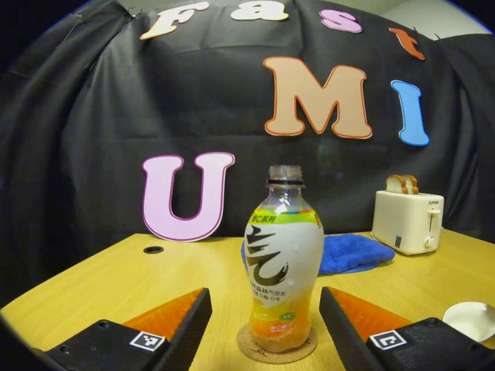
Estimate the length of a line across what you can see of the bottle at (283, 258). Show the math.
Real size: about 5.2 cm
Endpoints: (244, 257), (321, 260)
Size in the image = sqrt((321 - 244)^2 + (260 - 257)^2) = 77 px
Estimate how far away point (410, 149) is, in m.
0.592
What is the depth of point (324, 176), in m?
0.589
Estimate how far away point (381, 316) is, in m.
0.087
